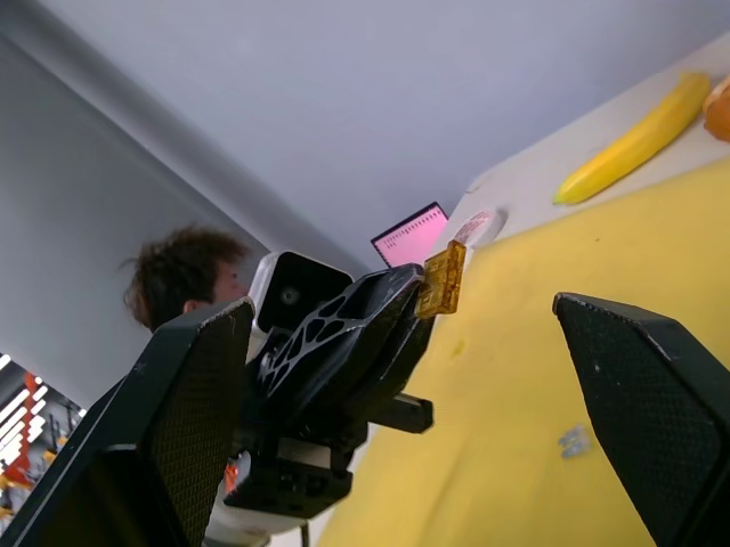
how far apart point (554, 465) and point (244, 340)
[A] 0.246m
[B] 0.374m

[A] 0.246m

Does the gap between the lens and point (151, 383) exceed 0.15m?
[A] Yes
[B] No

[B] No

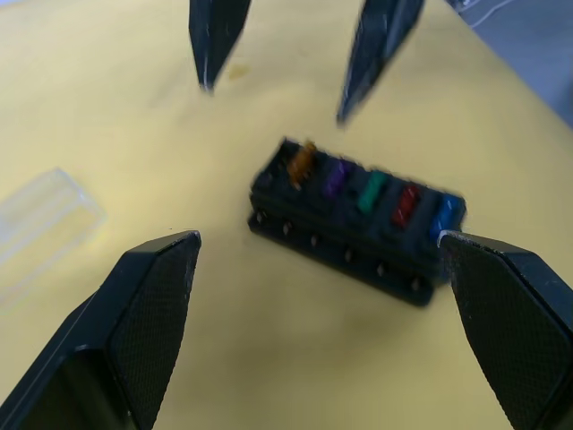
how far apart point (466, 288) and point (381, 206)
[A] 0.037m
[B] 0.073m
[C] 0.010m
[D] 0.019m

[B] 0.073m

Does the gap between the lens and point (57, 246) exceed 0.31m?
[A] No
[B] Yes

[A] No

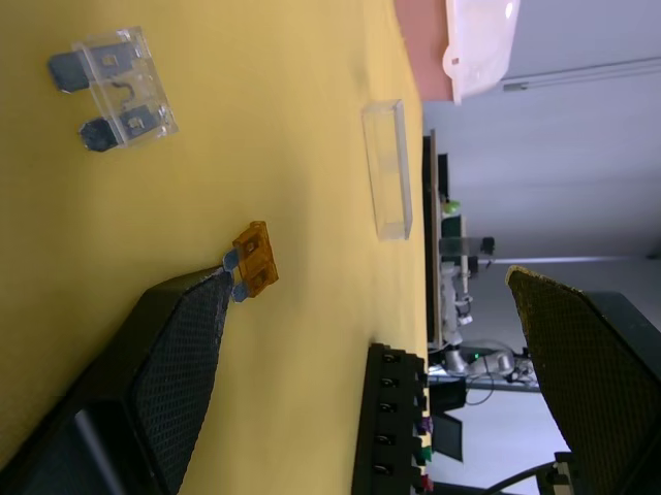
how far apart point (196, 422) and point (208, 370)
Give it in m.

0.010m

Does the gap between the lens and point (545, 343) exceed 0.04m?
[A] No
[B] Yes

[B] Yes

